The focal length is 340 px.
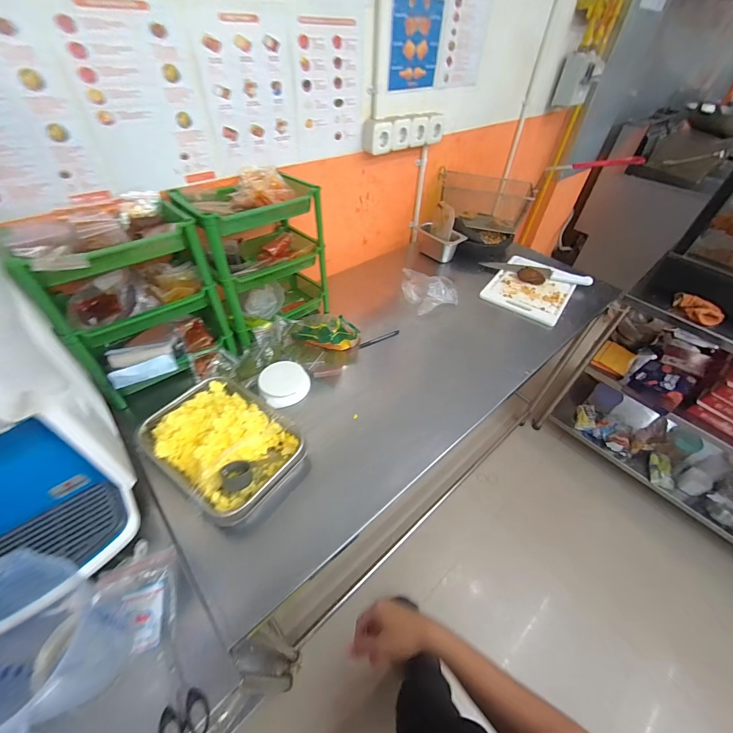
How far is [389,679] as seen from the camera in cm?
101.8

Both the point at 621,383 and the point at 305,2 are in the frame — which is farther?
the point at 621,383

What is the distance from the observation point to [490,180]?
1.68 metres

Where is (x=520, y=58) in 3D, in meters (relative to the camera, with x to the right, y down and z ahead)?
(0.630, -1.257, 1.374)

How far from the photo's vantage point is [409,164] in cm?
119.8

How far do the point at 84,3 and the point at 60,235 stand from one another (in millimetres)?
371

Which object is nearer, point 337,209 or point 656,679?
point 337,209

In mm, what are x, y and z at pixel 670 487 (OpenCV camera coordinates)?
(1323, 529, 1463)

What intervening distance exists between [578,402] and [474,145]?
4.883ft

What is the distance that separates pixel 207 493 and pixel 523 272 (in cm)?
118.0

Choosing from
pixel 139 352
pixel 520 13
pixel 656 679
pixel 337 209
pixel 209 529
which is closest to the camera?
pixel 209 529

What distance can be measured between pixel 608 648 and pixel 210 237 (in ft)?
7.26

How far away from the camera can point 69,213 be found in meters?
0.66

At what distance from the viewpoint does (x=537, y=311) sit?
107.1cm

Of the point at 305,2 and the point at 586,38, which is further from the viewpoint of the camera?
the point at 586,38

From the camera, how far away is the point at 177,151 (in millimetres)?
732

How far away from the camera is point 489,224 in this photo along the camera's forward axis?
53.57 inches

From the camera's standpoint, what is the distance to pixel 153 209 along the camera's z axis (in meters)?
0.74

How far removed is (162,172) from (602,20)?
189.7cm

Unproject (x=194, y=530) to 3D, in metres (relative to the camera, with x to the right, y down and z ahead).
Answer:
(-0.304, 0.290, 0.594)

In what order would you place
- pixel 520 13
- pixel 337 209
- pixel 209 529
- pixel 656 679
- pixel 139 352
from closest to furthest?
1. pixel 209 529
2. pixel 139 352
3. pixel 337 209
4. pixel 520 13
5. pixel 656 679

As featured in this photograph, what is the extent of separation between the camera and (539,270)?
121.0 cm

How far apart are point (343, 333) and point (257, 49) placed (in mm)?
641
